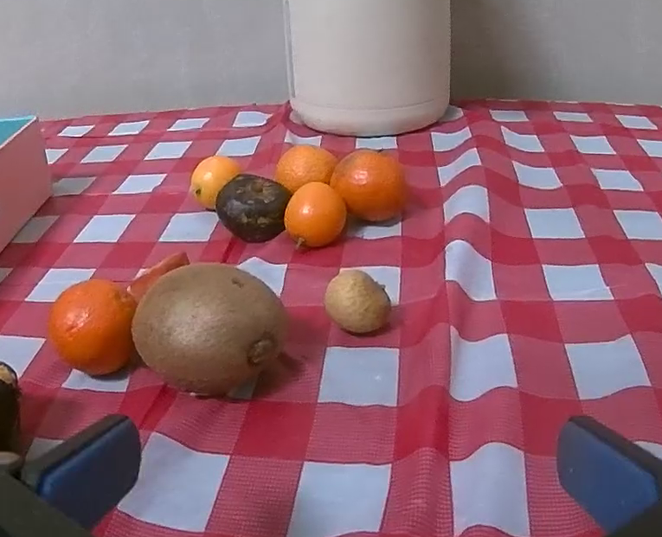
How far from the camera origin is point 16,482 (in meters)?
0.079

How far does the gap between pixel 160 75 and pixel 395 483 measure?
0.518m

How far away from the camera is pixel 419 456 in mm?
204

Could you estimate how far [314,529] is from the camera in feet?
0.613

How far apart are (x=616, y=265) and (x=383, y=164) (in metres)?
0.132

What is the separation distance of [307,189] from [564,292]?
0.450ft

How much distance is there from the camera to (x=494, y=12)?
0.539 metres

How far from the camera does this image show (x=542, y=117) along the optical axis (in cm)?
49.6

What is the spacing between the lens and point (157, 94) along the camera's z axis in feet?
2.017

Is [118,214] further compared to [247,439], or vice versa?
[118,214]

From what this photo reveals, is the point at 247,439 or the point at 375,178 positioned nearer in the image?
the point at 247,439

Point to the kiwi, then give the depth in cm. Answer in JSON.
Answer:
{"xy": [207, 328], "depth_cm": 22.3}

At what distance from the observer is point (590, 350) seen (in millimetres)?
249

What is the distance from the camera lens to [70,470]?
0.321 feet

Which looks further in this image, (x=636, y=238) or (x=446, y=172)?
(x=446, y=172)

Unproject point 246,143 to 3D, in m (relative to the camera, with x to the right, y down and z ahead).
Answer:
(-0.064, -0.094, 0.478)

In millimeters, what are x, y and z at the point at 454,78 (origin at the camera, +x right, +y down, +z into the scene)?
(114, -177, 575)
